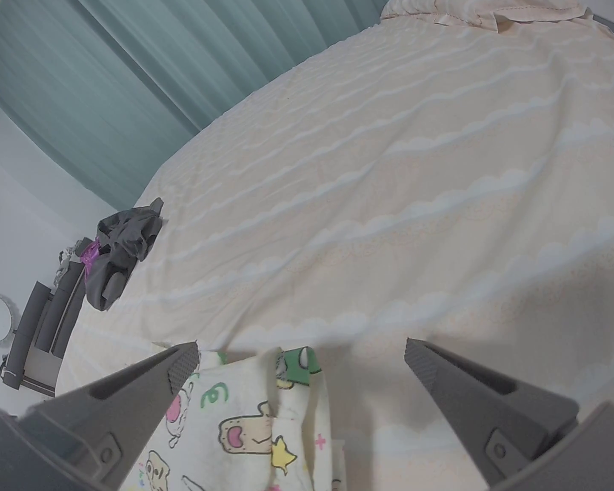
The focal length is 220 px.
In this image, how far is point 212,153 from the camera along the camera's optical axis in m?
0.59

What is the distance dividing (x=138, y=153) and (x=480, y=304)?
219.9cm

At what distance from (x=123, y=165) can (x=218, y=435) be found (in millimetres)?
2327

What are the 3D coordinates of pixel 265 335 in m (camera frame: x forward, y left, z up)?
(0.172, 0.034, -0.073)

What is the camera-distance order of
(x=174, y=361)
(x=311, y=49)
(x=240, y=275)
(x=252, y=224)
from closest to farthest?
(x=174, y=361)
(x=240, y=275)
(x=252, y=224)
(x=311, y=49)

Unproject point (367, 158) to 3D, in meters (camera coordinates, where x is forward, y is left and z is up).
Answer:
(0.222, -0.066, 0.092)

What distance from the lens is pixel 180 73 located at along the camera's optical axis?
40.45 inches

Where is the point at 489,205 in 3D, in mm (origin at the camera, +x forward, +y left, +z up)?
(129, -130, 27)

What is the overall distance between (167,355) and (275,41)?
1.47 meters

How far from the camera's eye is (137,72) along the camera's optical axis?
3.156ft

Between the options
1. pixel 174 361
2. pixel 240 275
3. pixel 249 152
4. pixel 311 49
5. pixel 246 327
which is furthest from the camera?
pixel 311 49

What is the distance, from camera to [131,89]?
3.413ft

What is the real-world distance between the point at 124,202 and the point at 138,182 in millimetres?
420

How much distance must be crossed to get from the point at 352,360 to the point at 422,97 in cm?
30.3

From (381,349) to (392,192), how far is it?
125 millimetres

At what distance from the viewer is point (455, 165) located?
0.16 metres

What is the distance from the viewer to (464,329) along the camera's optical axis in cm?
10.6

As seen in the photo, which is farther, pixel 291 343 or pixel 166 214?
pixel 166 214

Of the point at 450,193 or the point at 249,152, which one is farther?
the point at 249,152

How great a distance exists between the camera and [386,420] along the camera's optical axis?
10.1 centimetres

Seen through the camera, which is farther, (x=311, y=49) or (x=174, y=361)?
(x=311, y=49)

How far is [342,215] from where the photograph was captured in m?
0.20

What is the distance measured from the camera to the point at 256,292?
202 mm
